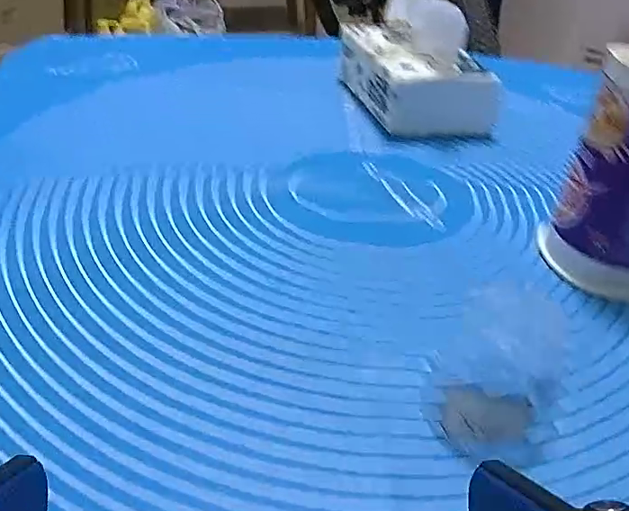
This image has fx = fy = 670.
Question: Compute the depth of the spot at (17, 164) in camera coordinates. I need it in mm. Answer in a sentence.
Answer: The camera is 421mm from the spot at (17, 164).

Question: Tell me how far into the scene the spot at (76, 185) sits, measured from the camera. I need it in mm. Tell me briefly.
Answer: Depth: 400mm.

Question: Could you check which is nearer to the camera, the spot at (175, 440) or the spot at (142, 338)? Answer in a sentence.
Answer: The spot at (175, 440) is nearer the lens.

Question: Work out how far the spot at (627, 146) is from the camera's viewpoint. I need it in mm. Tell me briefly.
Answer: 308mm from the camera.

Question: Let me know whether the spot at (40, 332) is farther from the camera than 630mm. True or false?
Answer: False

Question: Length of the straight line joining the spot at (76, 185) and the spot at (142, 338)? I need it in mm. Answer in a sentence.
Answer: My estimate is 154mm.

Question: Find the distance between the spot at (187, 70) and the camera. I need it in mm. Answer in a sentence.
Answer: The camera is 587mm from the spot at (187, 70).

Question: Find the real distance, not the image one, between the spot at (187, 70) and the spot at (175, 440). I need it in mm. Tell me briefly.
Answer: Around 422mm, point to point.

